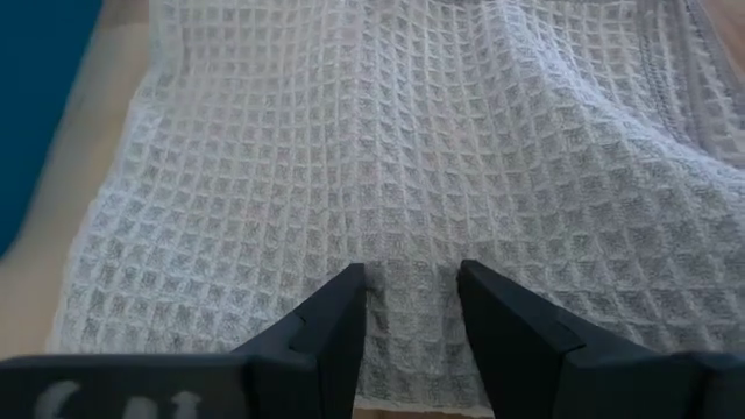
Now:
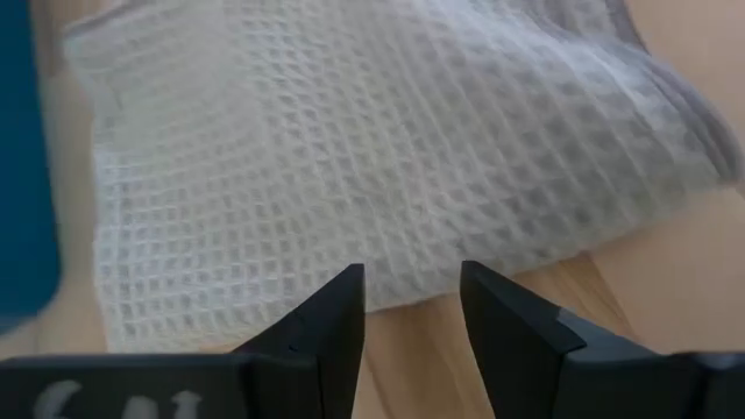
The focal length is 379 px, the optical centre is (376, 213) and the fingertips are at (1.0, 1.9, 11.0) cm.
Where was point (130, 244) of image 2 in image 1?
[137, 221]
